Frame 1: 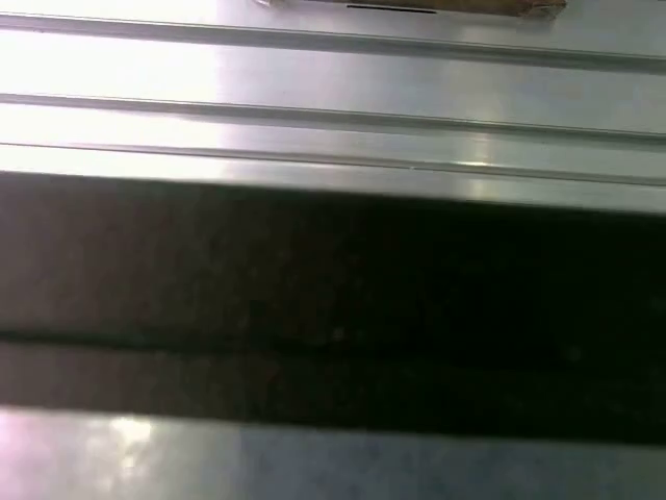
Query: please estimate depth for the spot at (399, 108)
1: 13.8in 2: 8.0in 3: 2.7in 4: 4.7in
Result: 2: 8.0in
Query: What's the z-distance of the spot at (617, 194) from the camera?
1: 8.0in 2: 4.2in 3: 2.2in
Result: 1: 8.0in
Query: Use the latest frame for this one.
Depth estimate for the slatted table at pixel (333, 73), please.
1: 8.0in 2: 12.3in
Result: 1: 8.0in
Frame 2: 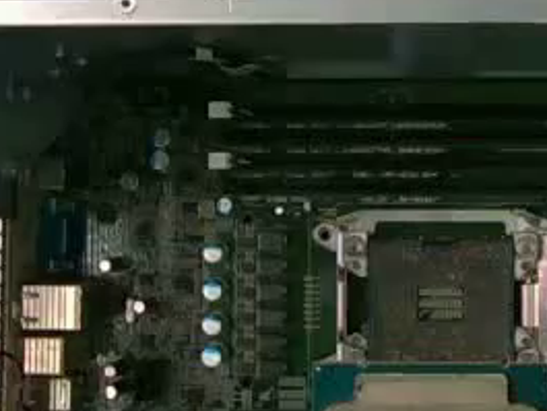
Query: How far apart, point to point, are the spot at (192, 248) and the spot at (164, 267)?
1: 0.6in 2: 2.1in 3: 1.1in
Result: 1: 0.6in
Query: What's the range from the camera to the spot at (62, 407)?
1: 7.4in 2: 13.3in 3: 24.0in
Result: 2: 13.3in
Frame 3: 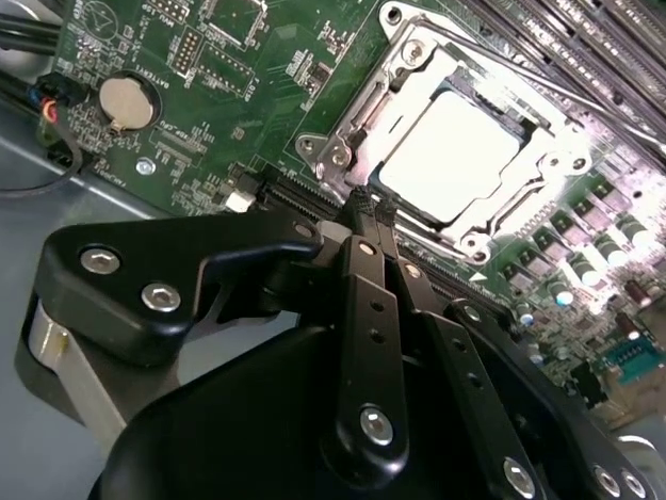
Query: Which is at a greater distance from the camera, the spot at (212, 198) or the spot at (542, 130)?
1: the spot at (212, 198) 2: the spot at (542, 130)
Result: 1: the spot at (212, 198)
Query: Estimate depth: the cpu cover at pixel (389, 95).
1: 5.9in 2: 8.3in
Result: 1: 5.9in
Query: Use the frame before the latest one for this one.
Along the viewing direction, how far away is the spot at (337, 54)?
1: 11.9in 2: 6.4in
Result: 1: 11.9in
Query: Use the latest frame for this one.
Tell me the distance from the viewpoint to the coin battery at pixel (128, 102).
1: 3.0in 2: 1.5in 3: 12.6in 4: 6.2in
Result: 4: 6.2in
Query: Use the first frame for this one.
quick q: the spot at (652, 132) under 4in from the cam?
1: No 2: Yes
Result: 1: No
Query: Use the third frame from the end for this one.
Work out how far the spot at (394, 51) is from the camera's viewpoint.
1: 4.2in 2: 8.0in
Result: 2: 8.0in
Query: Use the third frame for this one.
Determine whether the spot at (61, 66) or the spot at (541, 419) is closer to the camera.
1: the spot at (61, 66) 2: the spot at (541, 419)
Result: 2: the spot at (541, 419)
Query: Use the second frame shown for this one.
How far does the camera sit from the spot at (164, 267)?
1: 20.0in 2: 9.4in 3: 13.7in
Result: 3: 13.7in
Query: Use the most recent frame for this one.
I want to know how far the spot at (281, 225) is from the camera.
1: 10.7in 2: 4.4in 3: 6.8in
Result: 2: 4.4in
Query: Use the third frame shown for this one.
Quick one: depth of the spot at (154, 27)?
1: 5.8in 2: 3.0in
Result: 1: 5.8in
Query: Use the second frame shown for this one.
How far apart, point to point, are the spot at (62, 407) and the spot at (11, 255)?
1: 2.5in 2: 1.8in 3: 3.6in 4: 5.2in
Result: 1: 2.5in
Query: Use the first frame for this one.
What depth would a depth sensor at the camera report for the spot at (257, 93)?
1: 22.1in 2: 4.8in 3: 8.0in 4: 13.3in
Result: 3: 8.0in
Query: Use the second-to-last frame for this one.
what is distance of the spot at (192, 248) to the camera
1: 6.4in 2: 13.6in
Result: 2: 13.6in
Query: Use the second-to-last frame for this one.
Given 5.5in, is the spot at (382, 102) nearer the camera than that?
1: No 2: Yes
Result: 1: No
